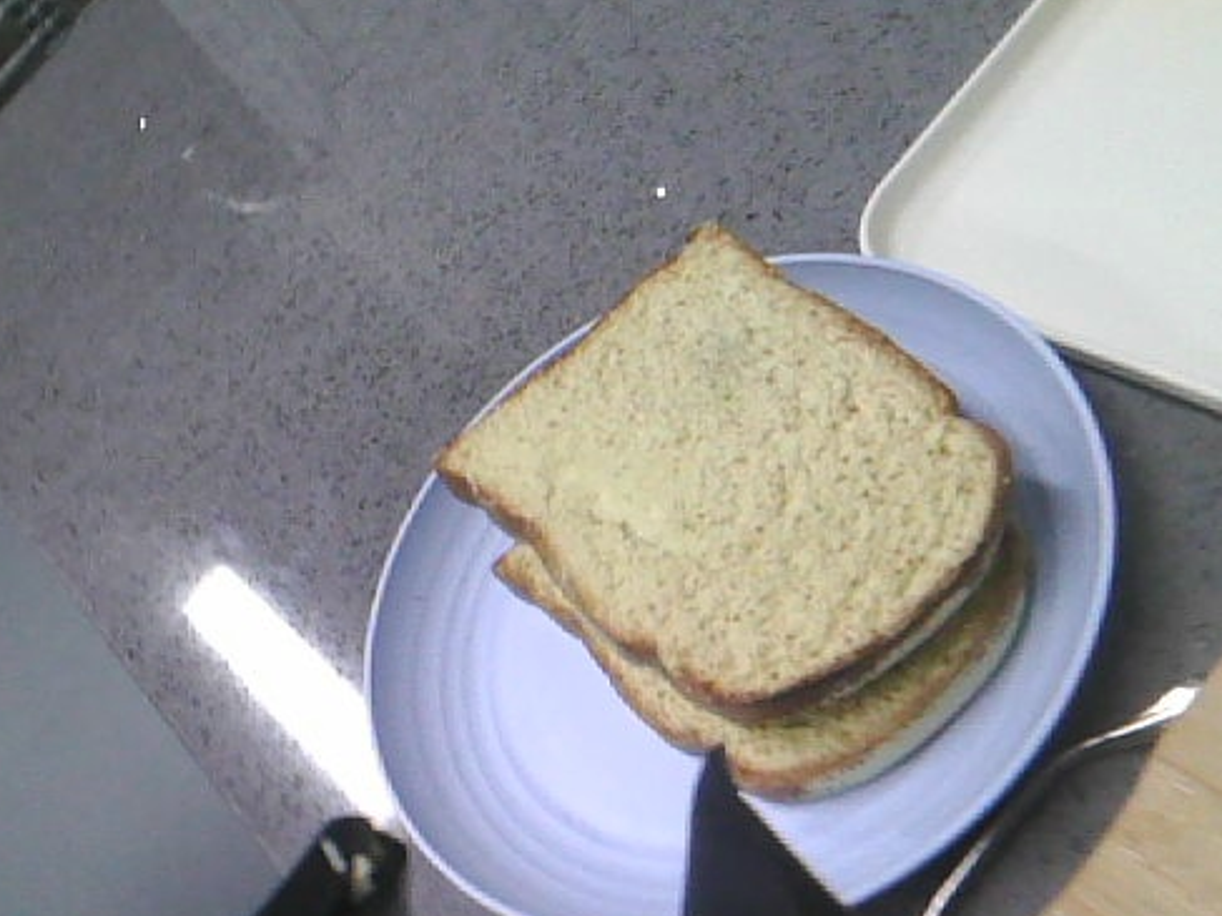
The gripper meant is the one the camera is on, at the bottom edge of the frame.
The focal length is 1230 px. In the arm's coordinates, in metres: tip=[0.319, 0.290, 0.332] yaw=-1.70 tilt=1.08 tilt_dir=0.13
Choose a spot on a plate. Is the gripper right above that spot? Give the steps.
Plate: at (530, 784)
Spot straight below the gripper: below the image
Error right in the image ≈ -0.101 m
Error up in the image ≈ 0.131 m
Image right, in the arm's axes = (cos(yaw), sin(yaw)) = (cos(-1.70), sin(-1.70)) = (-0.129, -0.992)
Image up, in the arm's axes = (-sin(yaw), cos(yaw)) = (0.992, -0.129)
Move = error right × image right + error up × image up = -0.101 × (-0.129, -0.992) + 0.131 × (0.992, -0.129) = (0.143, 0.083) m
New position = tip + move = (0.319, 0.290) + (0.143, 0.083) = (0.462, 0.373) m
Distance to move = √(0.143² + 0.083²) = 0.165 m
Lined up (within 0.02 m)? 0.165 ≥ 0.02, so no
